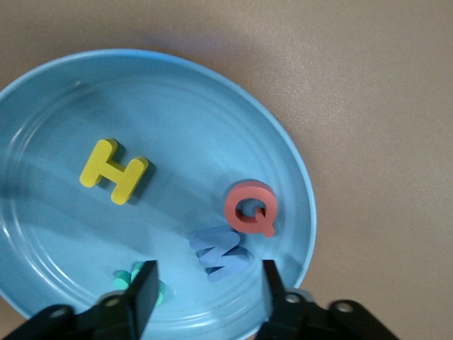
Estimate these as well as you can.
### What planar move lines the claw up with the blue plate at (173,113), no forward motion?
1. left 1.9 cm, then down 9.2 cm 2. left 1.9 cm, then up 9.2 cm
2

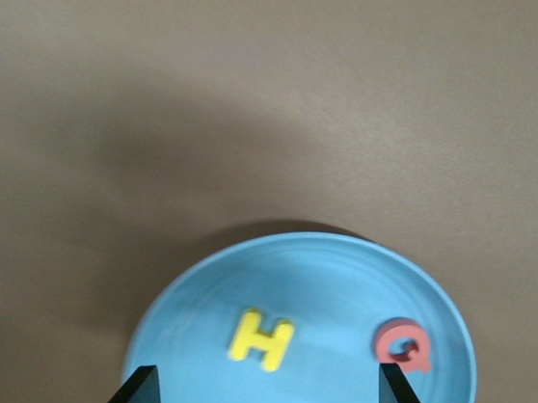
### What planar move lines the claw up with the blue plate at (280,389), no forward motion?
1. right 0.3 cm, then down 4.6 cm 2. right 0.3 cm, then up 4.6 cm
1

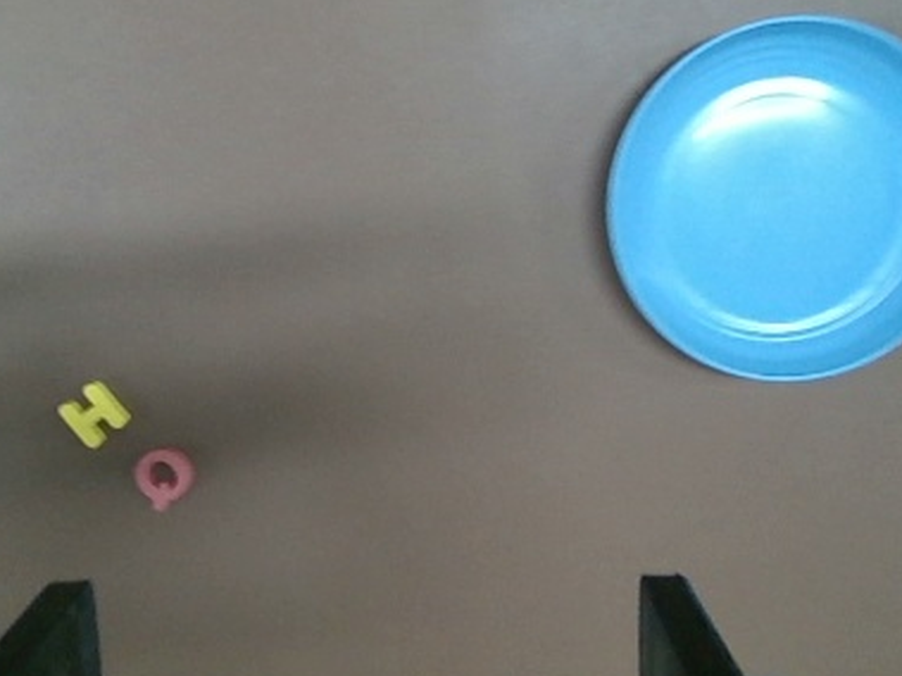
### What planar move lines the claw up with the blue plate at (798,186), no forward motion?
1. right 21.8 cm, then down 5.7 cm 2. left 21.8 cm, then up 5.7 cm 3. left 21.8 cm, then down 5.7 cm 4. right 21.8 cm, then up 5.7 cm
4

